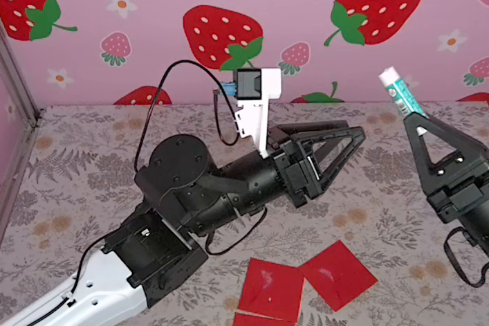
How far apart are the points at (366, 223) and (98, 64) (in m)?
0.69
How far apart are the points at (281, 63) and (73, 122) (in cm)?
52.0
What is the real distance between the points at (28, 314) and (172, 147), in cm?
19.6
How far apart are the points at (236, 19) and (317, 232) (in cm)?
48.8
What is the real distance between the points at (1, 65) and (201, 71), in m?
0.83
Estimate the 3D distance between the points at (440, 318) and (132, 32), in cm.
84.5
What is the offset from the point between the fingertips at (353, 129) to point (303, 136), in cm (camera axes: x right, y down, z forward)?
-6.1, 0.9, -4.8
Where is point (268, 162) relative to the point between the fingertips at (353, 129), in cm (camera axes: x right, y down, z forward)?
-9.5, 3.5, -3.1
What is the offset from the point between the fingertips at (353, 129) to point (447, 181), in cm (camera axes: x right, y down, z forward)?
7.7, 5.4, -6.4
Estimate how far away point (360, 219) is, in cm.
104.7
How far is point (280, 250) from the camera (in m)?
1.00
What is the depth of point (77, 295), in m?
0.46
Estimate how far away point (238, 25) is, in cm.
110.3
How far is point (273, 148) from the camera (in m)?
0.52
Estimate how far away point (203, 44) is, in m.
1.14
